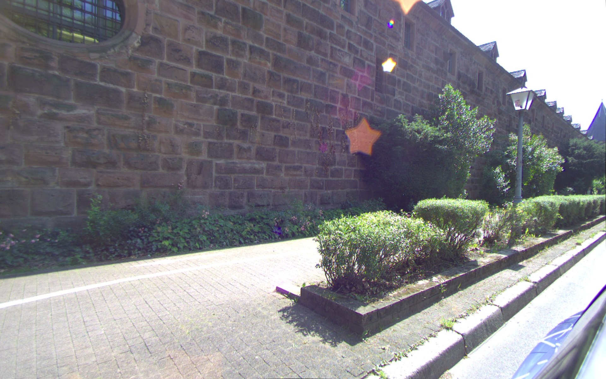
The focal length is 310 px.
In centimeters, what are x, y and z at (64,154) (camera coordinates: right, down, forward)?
(-424, -55, 567)

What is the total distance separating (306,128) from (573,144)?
3903 centimetres

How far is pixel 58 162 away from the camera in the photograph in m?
5.62

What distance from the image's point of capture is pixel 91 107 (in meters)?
5.93

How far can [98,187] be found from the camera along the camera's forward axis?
19.9ft

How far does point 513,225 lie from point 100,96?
27.6 ft

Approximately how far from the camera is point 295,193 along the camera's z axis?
9330mm

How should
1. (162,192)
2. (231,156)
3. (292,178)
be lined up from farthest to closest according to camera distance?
(292,178) > (231,156) > (162,192)

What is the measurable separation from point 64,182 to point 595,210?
1707cm

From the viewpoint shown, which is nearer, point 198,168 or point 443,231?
point 443,231

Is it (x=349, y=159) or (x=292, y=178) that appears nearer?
(x=292, y=178)

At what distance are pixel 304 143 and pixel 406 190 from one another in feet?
13.4

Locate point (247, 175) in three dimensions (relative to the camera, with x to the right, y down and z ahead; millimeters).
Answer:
(-1342, -270, 8252)

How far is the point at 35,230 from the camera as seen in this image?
5.41m

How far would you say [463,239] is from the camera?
7.30m

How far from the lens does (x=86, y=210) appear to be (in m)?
5.46

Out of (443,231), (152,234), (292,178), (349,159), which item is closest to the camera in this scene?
(443,231)

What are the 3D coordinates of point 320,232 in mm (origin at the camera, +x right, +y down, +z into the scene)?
(529, 1123, 7796)

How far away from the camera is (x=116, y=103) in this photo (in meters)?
6.16

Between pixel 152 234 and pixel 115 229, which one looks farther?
pixel 152 234

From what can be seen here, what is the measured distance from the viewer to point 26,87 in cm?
529

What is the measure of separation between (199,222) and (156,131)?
7.09 ft

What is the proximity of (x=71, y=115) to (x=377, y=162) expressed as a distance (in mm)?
8830
